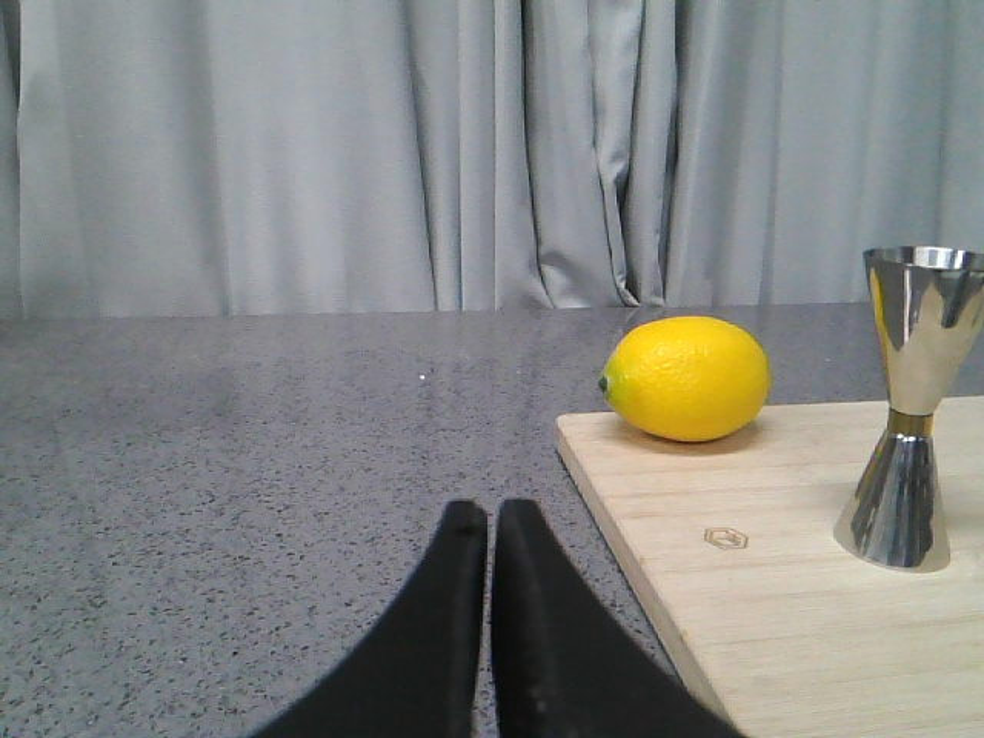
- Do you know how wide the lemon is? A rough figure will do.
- 9 centimetres.
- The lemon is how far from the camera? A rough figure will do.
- 37 centimetres.
